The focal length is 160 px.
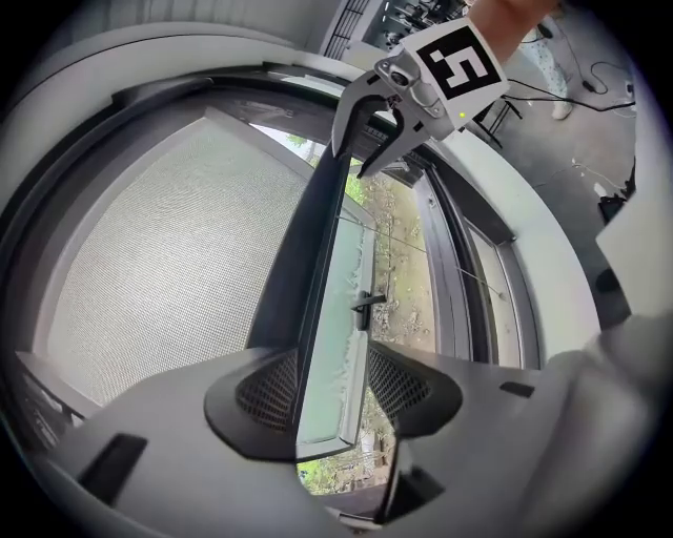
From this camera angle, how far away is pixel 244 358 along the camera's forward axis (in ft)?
0.241

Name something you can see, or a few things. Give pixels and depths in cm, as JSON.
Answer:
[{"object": "bar", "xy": [306, 241], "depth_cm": 13.9}]

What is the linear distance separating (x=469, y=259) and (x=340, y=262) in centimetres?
35.1

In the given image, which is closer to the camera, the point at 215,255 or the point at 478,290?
the point at 478,290

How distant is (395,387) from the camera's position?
0.072m

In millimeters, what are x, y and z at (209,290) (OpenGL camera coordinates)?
(-242, -45, -260)

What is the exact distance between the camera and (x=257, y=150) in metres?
0.422

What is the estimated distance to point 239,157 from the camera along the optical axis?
373mm

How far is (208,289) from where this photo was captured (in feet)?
0.850

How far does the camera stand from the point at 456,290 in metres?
0.247

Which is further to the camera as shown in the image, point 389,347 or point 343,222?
point 343,222

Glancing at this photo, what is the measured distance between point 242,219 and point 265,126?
348 millimetres

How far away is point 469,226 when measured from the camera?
2.013 ft

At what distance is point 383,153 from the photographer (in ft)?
0.513

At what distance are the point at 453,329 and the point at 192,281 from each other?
500 mm

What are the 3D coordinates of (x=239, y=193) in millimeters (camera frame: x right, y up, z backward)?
(-245, 190, -350)

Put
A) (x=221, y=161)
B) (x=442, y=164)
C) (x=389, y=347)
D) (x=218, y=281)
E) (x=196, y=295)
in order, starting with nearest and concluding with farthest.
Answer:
(x=389, y=347) < (x=196, y=295) < (x=218, y=281) < (x=221, y=161) < (x=442, y=164)

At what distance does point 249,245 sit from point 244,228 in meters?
0.044
